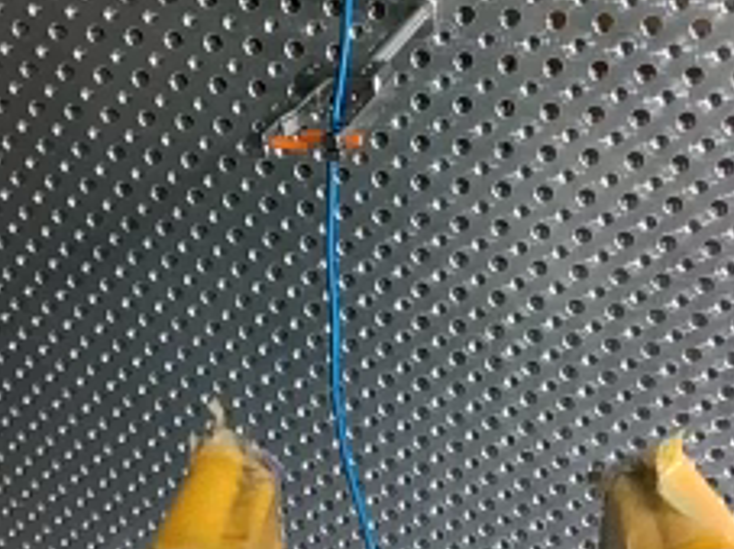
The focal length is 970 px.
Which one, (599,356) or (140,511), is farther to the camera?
(140,511)

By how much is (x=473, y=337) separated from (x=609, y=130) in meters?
0.13

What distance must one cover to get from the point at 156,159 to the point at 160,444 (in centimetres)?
19.0

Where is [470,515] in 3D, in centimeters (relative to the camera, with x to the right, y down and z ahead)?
(6.2, 14.4, 57.0)

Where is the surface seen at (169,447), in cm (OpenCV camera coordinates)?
(-12.2, 10.7, 60.7)

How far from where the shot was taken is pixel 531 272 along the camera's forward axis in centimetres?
48.3

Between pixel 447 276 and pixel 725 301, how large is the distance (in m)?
0.14

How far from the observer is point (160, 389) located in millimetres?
586

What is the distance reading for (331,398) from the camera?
1.810ft

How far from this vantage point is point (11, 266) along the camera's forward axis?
571 mm

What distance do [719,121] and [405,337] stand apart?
0.20m

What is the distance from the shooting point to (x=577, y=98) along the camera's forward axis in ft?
1.43

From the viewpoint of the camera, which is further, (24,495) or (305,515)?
(24,495)

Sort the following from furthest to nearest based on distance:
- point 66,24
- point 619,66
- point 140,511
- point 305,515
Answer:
1. point 140,511
2. point 305,515
3. point 66,24
4. point 619,66

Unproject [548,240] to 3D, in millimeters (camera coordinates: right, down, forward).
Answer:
(88, -17, 472)

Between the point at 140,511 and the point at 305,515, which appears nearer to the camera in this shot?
the point at 305,515

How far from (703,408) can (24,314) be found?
0.39 metres

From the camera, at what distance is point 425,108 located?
1.505ft

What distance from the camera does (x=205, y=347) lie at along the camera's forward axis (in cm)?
56.1

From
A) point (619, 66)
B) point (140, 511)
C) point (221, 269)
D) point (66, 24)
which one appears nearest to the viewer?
point (619, 66)

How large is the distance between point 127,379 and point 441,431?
0.19m

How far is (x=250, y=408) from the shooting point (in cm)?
57.5

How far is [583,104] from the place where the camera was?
43.7cm
